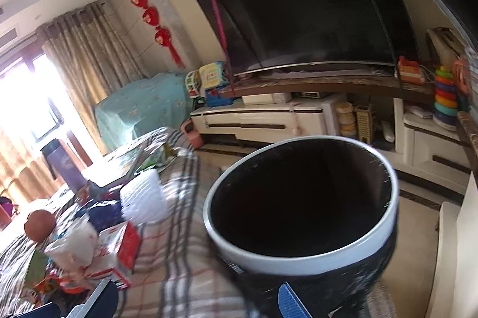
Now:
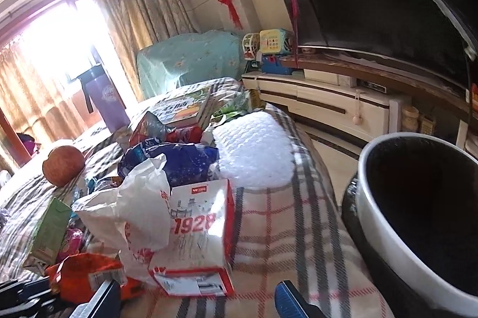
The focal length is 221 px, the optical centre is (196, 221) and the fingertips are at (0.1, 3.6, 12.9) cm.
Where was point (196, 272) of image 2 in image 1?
[104, 273]
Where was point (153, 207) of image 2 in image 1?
[83, 244]
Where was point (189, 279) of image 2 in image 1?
[105, 279]
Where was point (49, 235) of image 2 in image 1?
[35, 275]
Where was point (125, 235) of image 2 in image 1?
[72, 261]
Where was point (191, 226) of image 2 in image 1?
[106, 251]
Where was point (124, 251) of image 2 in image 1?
[74, 270]
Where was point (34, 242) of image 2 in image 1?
[24, 283]
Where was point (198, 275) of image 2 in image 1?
[107, 276]
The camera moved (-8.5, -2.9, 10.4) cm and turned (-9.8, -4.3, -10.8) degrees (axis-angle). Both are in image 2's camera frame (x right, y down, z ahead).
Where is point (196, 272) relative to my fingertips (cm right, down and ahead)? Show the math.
In image 1: (104, 273)
Lens distortion: too large to triangulate
Depth by eye ≈ 12.1 cm
Right of the camera = (x - centre x) * depth / focal length = (196 - 196) * 12.1 / 221 = 0.0 cm
Down from the camera = (y - centre y) * depth / focal length = (272 - 221) * 12.1 / 221 = 2.8 cm
Offset = (right, down, depth) - fingertips = (0.0, 2.8, 12.1) - (0.1, 3.6, 12.9) = (-0.1, -0.8, -0.8) cm
Would the fingertips close on that exact spot? maybe
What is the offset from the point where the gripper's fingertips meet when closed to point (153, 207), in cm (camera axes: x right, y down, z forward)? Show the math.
In image 1: (83, 244)
Lens distortion: too large to triangulate
Depth by eye ≈ 13.1 cm
Right of the camera = (x - centre x) * depth / focal length = (153 - 196) * 13.1 / 221 = -2.5 cm
Down from the camera = (y - centre y) * depth / focal length = (207 - 221) * 13.1 / 221 = -0.8 cm
Offset = (right, down, depth) - fingertips = (-2.5, -0.8, 13.1) - (0.1, 3.6, 12.9) = (-2.6, -4.4, 0.2) cm
Would the fingertips close on that exact spot? no
